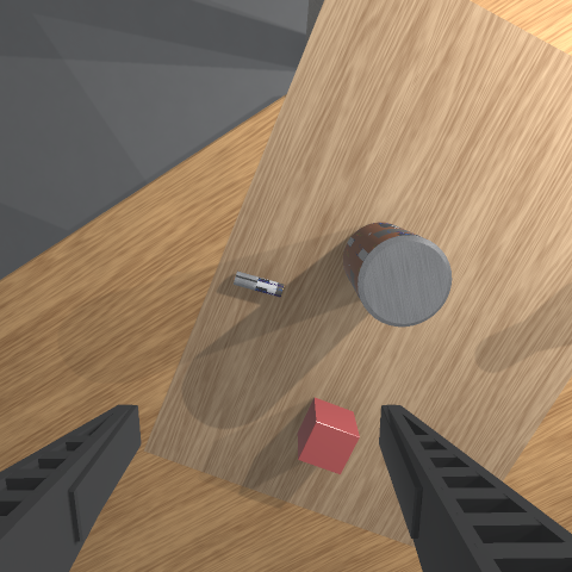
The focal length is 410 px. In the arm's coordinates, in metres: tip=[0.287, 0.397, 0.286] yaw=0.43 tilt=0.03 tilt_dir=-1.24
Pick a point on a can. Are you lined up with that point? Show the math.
Can: pixel (397, 274)
Where the gripper would land: (283, 259)
Gap right in the image ≈ 0.090 m
Gap up in the image ≈ 0.009 m (as if seen from straight overhead; perspective puts the point's pixel below the landing spot)
Image right, in the arm's axes = (cos(yaw), sin(yaw)) = (cos(0.43), sin(0.43)) = (0.909, 0.417)
Image up, in the arm's axes = (-sin(yaw), cos(yaw)) = (-0.417, 0.909)
Move = gap right · image right + gap up · image up = 0.090 · (0.909, 0.417) + 0.009 · (-0.417, 0.909) = (0.078, 0.046) m
Goal = tip + move = (0.287, 0.397) + (0.078, 0.046) = (0.365, 0.443) m
Distance to move = √(0.078² + 0.046²) = 0.091 m
Lined up (within 0.02 m)? 0.091 ≥ 0.02, so no
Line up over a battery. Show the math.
Battery: pixel (259, 284)
Where the gripper would land: (283, 259)
Gap right in the image ≈ -0.025 m
Gap up in the image ≈ -0.023 m
Image right, in the arm's axes = (cos(yaw), sin(yaw)) = (cos(0.43), sin(0.43)) = (0.909, 0.417)
Image up, in the arm's axes = (-sin(yaw), cos(yaw)) = (-0.417, 0.909)
Move = gap right · image right + gap up · image up = -0.025 · (0.909, 0.417) + (-0.023) · (-0.417, 0.909) = (-0.013, -0.031) m
Goal = tip + move = (0.287, 0.397) + (-0.013, -0.031) = (0.274, 0.366) m
Distance to move = √((-0.013)² + (-0.031)²) = 0.034 m
Lined up to begin with (within 0.02 m)? 0.034 ≥ 0.02, so no
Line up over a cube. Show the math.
Cube: pixel (327, 436)
Where the gripper would land: (283, 259)
Gap right in the image ≈ 0.045 m
Gap up in the image ≈ -0.175 m
Image right, in the arm's axes = (cos(yaw), sin(yaw)) = (cos(0.43), sin(0.43)) = (0.909, 0.417)
Image up, in the arm's axes = (-sin(yaw), cos(yaw)) = (-0.417, 0.909)
Move = gap right · image right + gap up · image up = 0.045 · (0.909, 0.417) + (-0.175) · (-0.417, 0.909) = (0.114, -0.140) m
Goal = tip + move = (0.287, 0.397) + (0.114, -0.140) = (0.401, 0.257) m
Distance to move = √(0.114² + (-0.140)²) = 0.181 m
Lined up to begin with (within 0.02 m)? 0.181 ≥ 0.02, so no
